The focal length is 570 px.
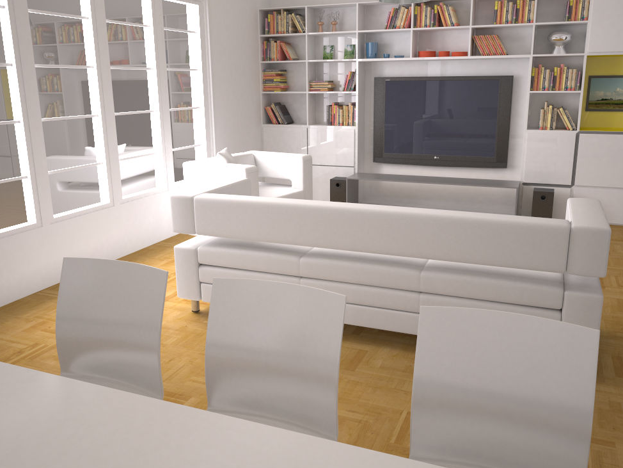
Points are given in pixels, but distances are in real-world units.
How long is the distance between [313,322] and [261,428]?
1.43ft

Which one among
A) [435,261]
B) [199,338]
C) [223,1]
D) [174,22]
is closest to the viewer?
[435,261]

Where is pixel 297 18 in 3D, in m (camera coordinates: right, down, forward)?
(-0.17, -2.72, 7.11)

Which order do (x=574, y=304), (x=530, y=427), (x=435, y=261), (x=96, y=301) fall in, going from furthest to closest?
1. (x=435, y=261)
2. (x=574, y=304)
3. (x=96, y=301)
4. (x=530, y=427)

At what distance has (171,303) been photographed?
4182 mm

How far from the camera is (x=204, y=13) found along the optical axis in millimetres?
6132

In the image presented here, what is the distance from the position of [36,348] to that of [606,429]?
3168 millimetres

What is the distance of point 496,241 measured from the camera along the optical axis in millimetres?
2996

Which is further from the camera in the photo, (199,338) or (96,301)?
(199,338)

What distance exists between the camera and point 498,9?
20.3ft

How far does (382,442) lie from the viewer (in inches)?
100

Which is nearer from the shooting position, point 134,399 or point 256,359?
point 134,399

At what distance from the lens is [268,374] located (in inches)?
73.1

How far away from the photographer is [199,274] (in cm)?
382

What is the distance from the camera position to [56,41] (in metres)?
4.44

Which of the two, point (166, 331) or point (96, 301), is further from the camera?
point (166, 331)

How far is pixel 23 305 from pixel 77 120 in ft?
5.13

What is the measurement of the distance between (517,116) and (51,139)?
4.99 meters

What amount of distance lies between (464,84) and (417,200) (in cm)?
155

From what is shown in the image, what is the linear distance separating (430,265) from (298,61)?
182 inches

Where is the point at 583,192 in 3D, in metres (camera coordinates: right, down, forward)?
(3.02, -0.46, 6.26)

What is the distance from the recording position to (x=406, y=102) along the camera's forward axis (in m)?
6.98

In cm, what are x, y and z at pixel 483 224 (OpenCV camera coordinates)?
(91, -5, 300)
